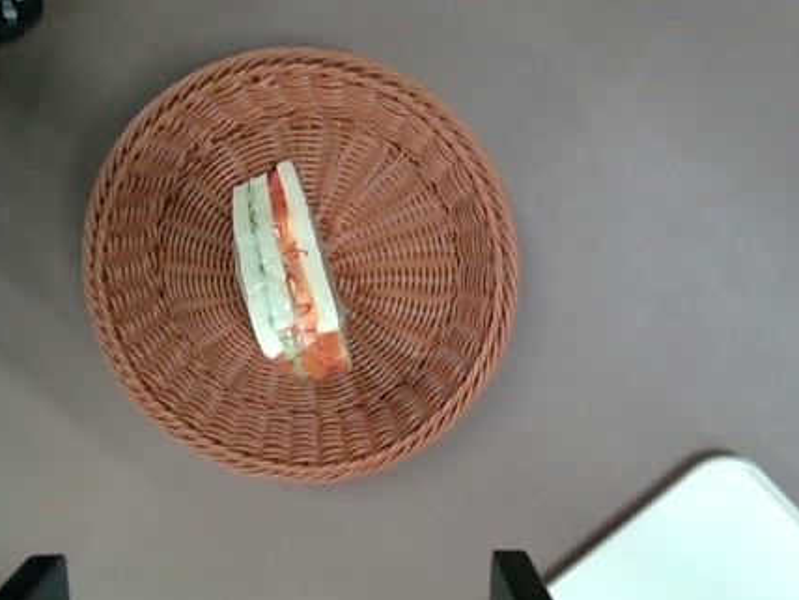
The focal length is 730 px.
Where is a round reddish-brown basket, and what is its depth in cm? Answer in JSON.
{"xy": [174, 378], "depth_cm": 52.8}
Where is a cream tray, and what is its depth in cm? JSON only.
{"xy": [760, 595], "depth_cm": 57.2}
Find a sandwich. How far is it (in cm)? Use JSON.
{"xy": [292, 270], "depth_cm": 44.1}
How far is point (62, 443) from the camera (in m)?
0.588
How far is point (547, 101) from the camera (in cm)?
49.7
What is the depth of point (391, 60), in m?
0.498
